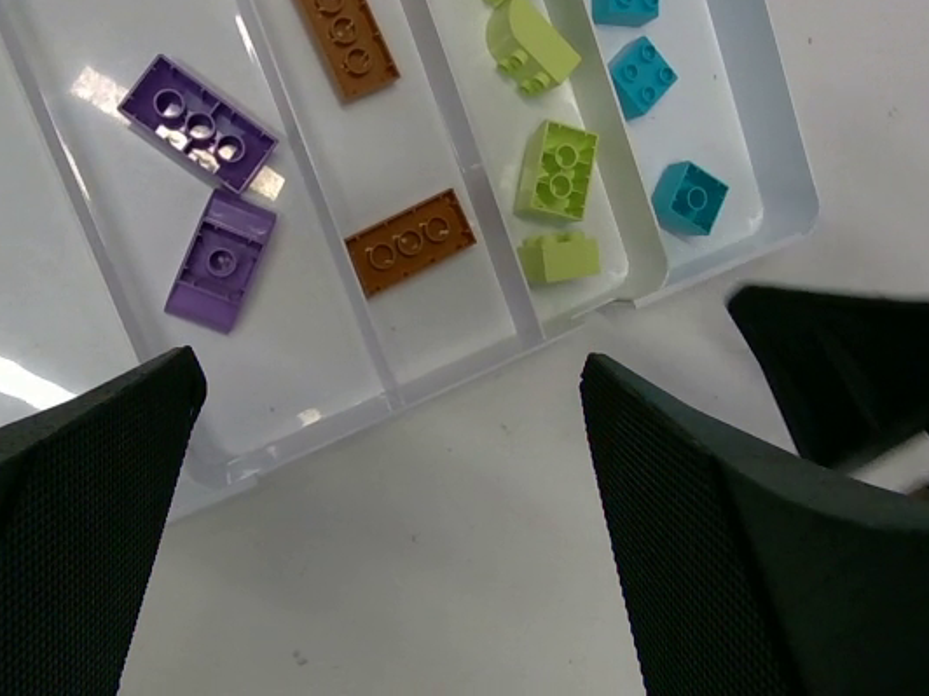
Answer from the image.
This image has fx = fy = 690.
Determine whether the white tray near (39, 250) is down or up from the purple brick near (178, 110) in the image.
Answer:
Down
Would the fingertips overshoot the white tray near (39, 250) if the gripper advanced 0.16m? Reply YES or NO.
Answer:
YES
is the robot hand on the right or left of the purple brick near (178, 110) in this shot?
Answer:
Right
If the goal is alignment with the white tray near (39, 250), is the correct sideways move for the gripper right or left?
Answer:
Left
